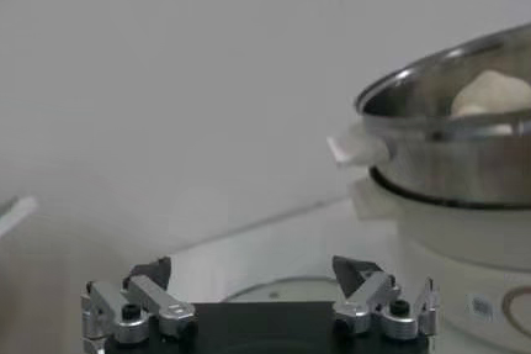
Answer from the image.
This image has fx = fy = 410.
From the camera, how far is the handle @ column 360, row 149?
0.367 m
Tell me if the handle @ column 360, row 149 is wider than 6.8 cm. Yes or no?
no
